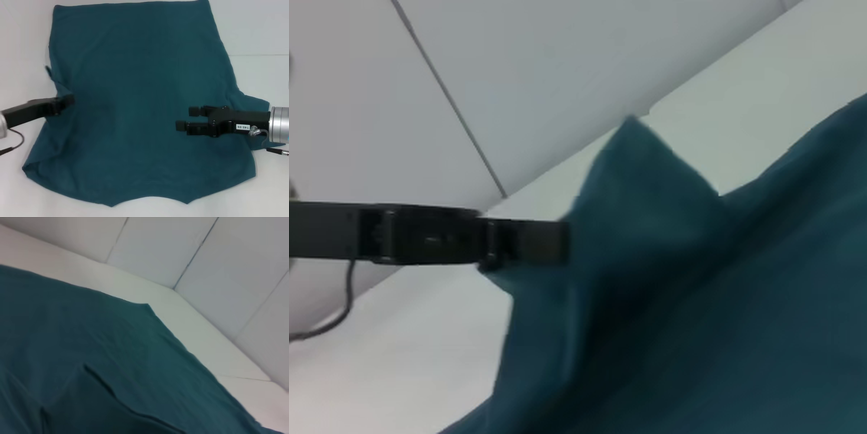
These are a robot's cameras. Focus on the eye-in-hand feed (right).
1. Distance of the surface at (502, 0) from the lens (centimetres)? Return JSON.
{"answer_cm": 80.6}
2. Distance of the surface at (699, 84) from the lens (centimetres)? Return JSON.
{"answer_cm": 85.7}
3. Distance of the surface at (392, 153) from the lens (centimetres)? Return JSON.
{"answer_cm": 79.6}
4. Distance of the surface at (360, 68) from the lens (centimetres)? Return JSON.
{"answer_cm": 76.7}
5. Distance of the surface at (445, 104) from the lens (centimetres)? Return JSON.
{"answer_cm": 80.7}
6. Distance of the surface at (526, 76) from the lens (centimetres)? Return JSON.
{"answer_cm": 83.3}
